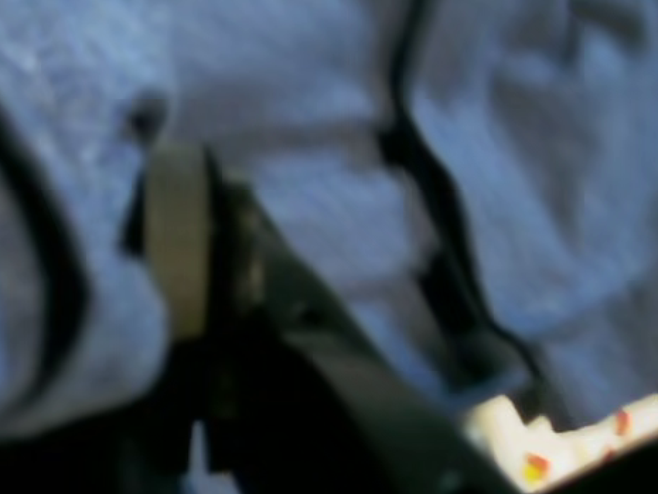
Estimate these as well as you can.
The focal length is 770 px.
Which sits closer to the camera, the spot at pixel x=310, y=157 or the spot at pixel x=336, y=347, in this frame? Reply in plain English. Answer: The spot at pixel x=336, y=347 is nearer the lens.
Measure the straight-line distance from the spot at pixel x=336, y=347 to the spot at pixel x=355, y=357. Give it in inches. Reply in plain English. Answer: Roughly 0.1 inches in a straight line.
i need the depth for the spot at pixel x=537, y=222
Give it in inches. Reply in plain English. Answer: Roughly 10.0 inches.
